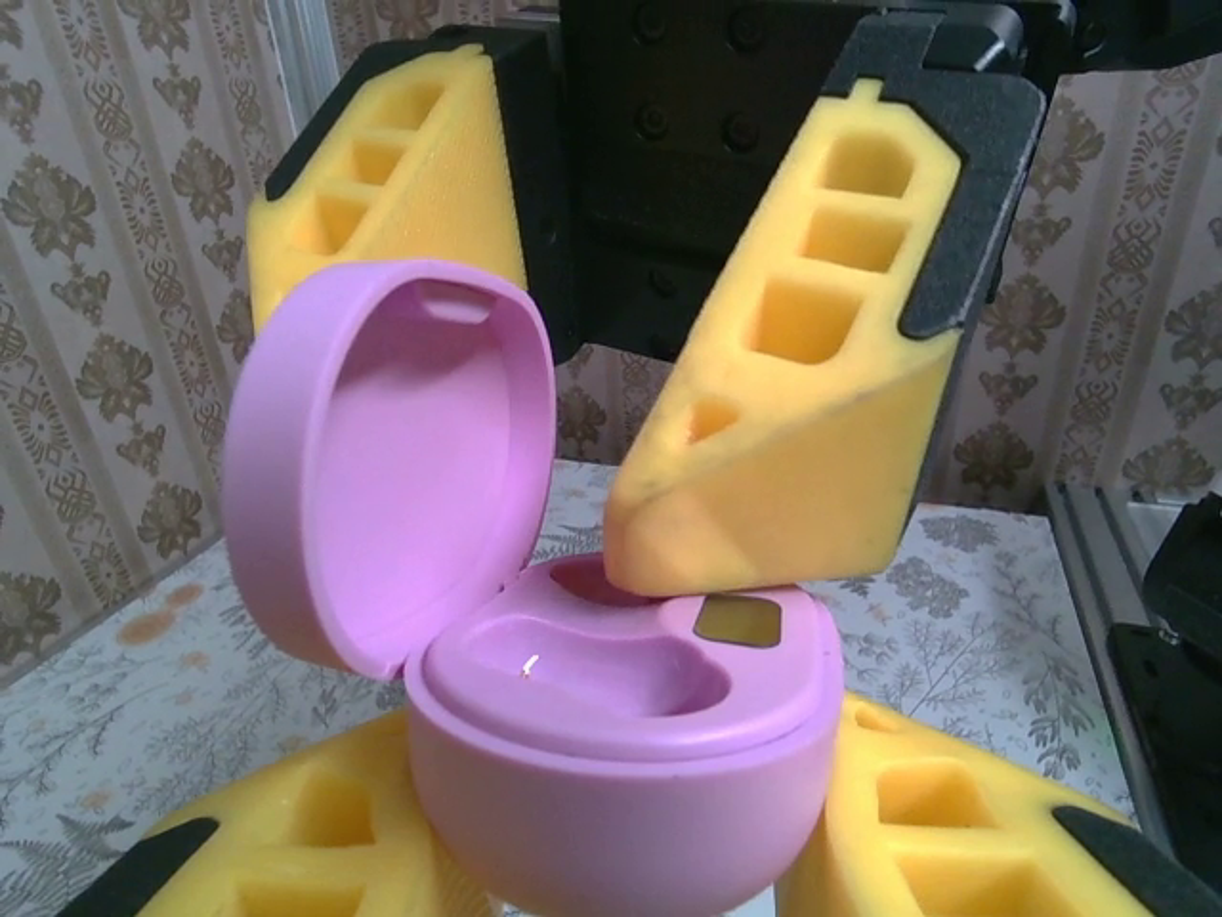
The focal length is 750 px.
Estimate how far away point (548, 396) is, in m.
0.101
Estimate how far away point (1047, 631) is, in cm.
51.2
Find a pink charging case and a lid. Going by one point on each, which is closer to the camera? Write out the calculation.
Pink charging case: pixel (621, 753), depth ~ 5.1 cm
Lid: pixel (392, 434), depth ~ 7.9 cm
Comparison: 5.1 < 7.9
Closer to the camera: pink charging case
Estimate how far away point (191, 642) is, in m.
0.548
